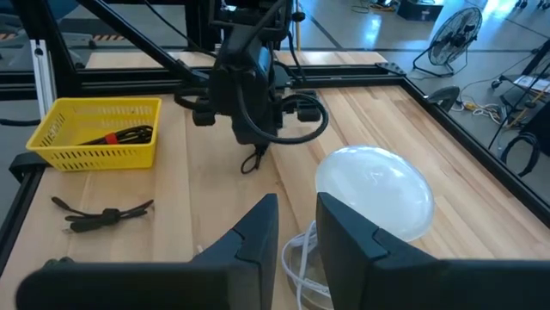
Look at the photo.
Can you tell if the point at x=145, y=73 is closer to the camera than the point at x=259, y=80? no
how far away is the point at x=537, y=140 from the point at x=339, y=144
In metres, please. 2.246m
I need to know if the point at x=339, y=144 is closer than 0.35m to the camera. no
How far does the point at x=466, y=102 lie from the point of view of this shot in metres? 2.539m
From this vantage point, how far off is the point at x=537, y=140 in metres? 1.939m
Looking at this photo, what's the depth of the point at x=526, y=77 in metres? 2.670m
